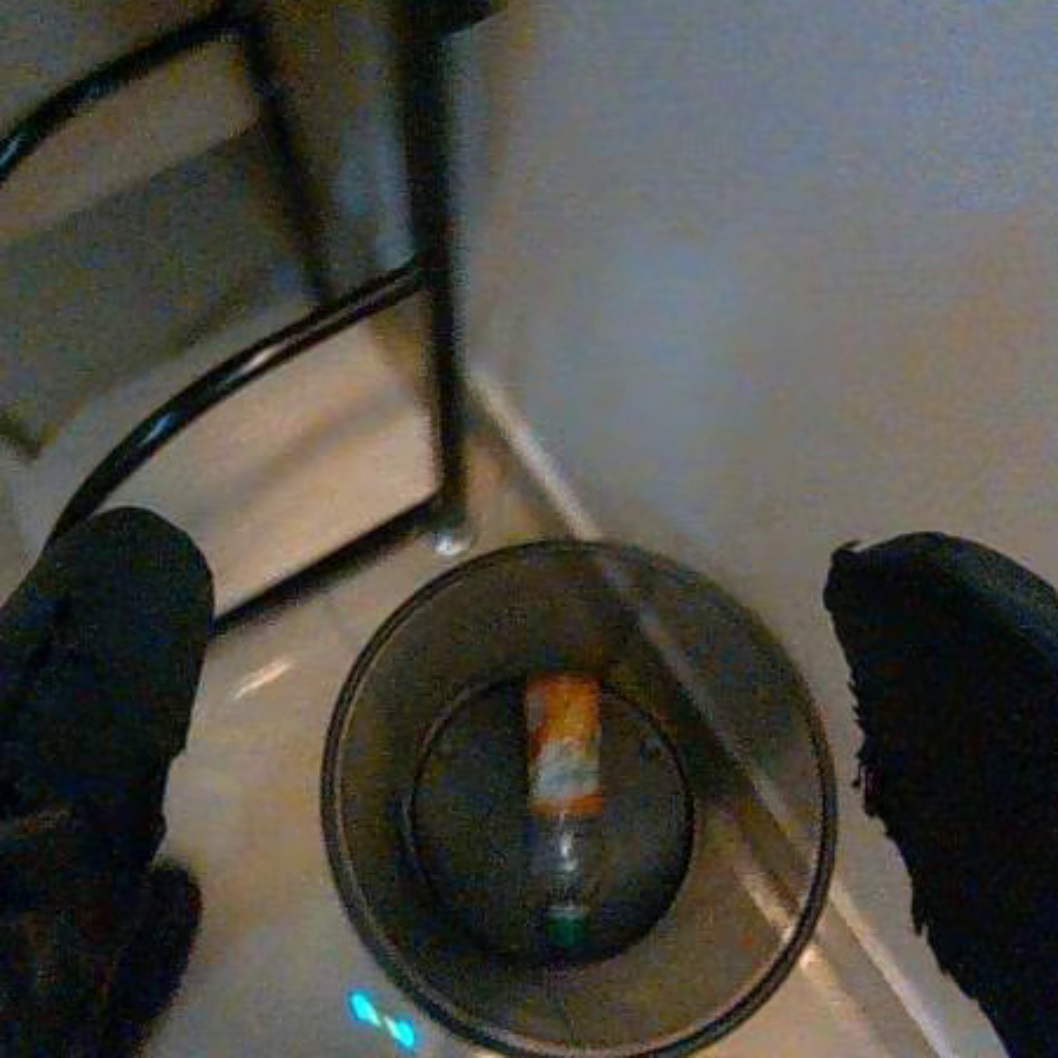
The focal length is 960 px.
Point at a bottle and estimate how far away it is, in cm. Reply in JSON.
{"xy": [563, 730], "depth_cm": 67.2}
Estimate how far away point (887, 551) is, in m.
0.095
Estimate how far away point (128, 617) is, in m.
0.082
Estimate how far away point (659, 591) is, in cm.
55.6
